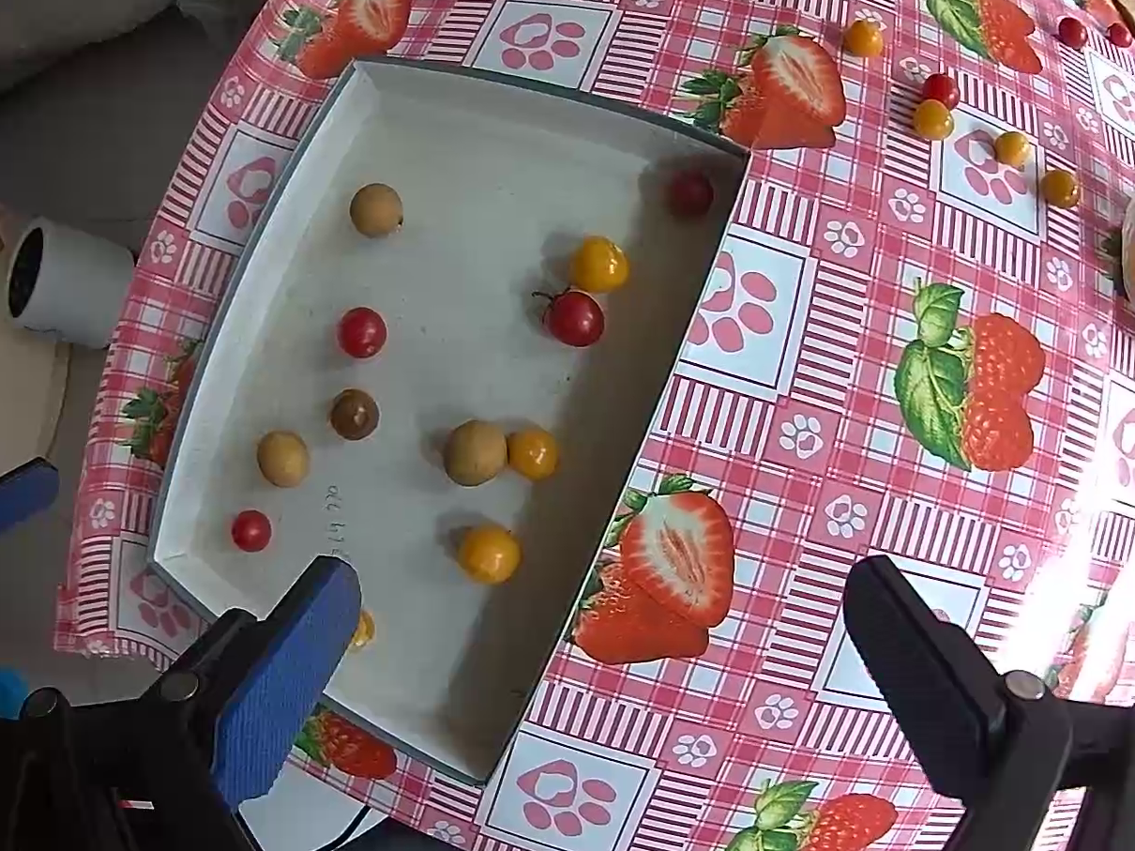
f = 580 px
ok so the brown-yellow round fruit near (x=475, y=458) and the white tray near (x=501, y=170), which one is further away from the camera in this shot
the white tray
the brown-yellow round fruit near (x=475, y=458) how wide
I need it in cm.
about 2.6 cm
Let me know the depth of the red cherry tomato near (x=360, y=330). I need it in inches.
about 9.4 in
